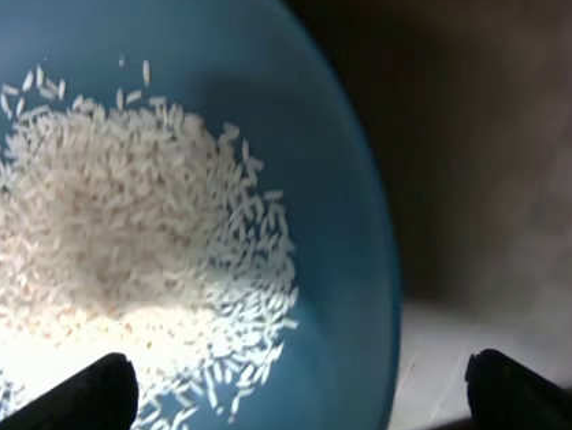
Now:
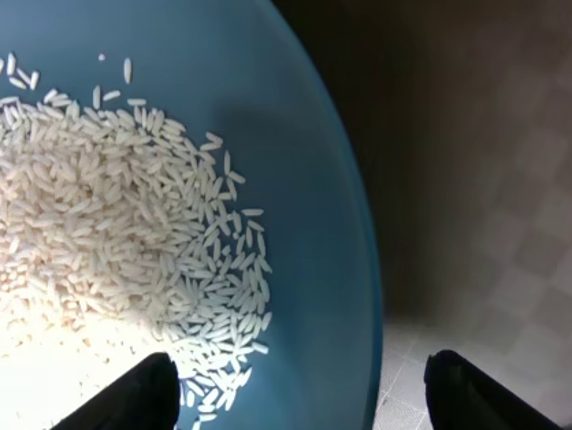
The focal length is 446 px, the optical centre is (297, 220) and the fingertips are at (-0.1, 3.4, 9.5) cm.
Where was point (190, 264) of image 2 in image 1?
[218, 249]
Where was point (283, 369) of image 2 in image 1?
[314, 342]
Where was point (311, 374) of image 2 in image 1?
[340, 345]
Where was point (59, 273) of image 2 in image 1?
[99, 265]
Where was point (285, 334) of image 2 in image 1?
[314, 308]
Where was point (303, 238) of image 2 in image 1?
[321, 215]
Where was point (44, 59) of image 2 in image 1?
[69, 68]
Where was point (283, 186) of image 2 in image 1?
[300, 167]
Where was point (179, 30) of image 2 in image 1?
[191, 29]
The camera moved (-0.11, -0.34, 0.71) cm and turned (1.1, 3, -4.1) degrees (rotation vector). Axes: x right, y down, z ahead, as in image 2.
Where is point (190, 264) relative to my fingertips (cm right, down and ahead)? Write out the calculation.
In image 1: (218, 249)
Lens distortion: small
Without the rotation = (218, 249) rotated by (-1.1, -3, 4.1) degrees = (191, 251)
Parallax in y = 251 − 264 = -13 px
Pixels from centre = 251 − 220 = 31 px
Depth = (focal length × move down − pixels from centre × move ahead) ÷ parallax = (446 × (-0.34) − 31 × 0.71) ÷ (-13) = (-151.64 − 22.01) ÷ (-13) = -173.65 ÷ (-13) = 13.4 cm
Right of the camera = (x − centre x) × depth ÷ focal length = (190 − 297) × 13.4 ÷ 446 = -3.2 cm
Down from the camera = (y − centre y) × depth ÷ focal length = (264 − 220) × 13.4 ÷ 446 = 1.3 cm
Offset = (right, down, depth) − fingertips = (-3.2, 1.3, 13.4) − (-0.1, 3.4, 9.5) = (-3.1, -2.1, 3.9) cm
Would closing now pinch that exact spot? no
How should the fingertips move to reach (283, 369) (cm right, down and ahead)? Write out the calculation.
In image 1: (314, 342)
Lens distortion: small
Without the rotation = (314, 342) rotated by (-1.1, -3, 4.1) degrees = (282, 351)
Parallax in y = 351 − 369 = -18 px
Pixels from centre = 351 − 220 = 131 px
Depth = (focal length × move down − pixels from centre × move ahead) ÷ parallax = (446 × (-0.34) − 131 × 0.71) ÷ (-18) = (-151.64 − 93.01) ÷ (-18) = -244.65 ÷ (-18) = 13.6 cm
Right of the camera = (x − centre x) × depth ÷ focal length = (283 − 297) × 13.6 ÷ 446 = -0.4 cm
Down from the camera = (y − centre y) × depth ÷ focal length = (369 − 220) × 13.6 ÷ 446 = 4.5 cm
Offset = (right, down, depth) − fingertips = (-0.4, 4.5, 13.6) − (-0.1, 3.4, 9.5) = (-0.3, 1.1, 4.1) cm
Would closing now pinch that exact spot? no
